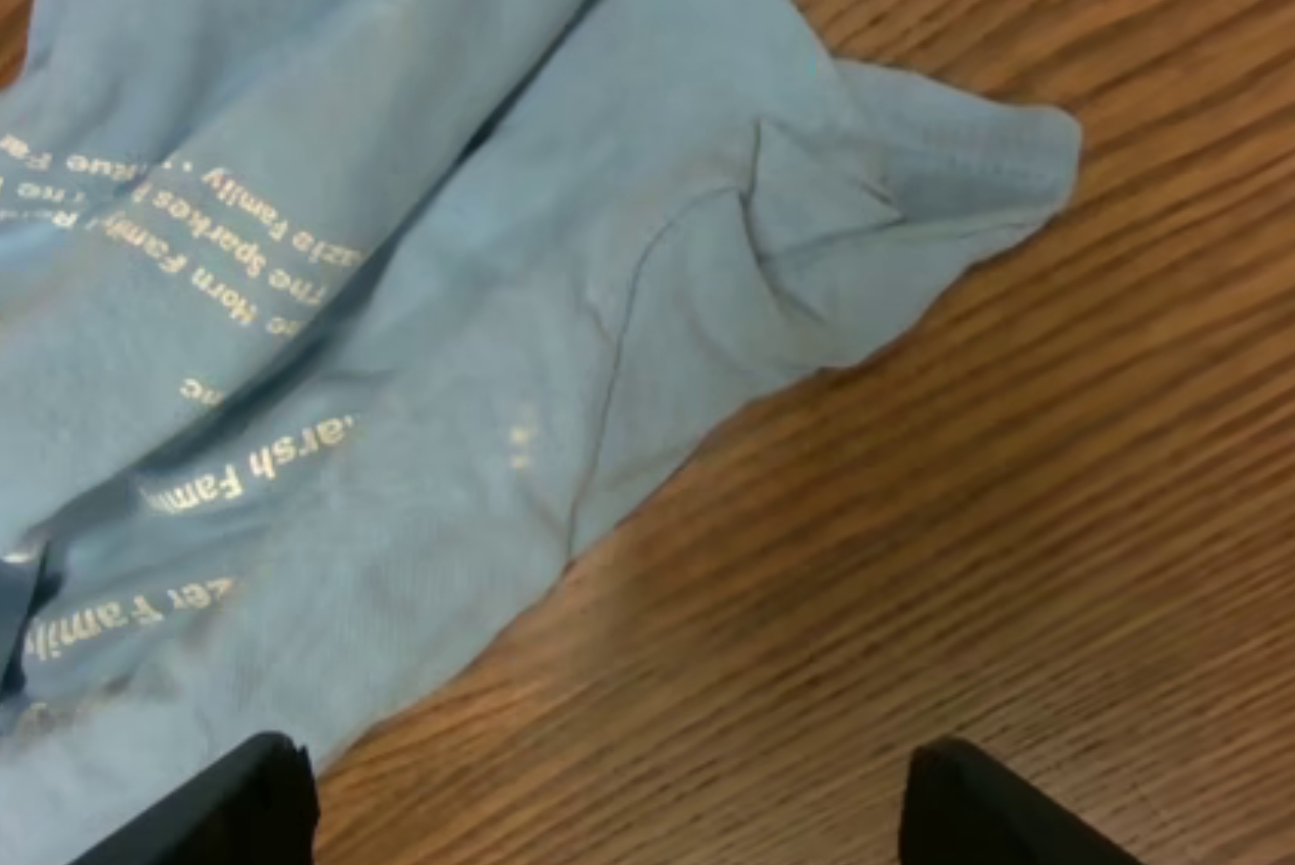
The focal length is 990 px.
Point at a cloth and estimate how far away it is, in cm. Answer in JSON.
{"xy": [169, 395], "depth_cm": 21.9}
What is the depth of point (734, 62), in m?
0.194
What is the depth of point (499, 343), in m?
0.208
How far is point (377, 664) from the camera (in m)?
0.219
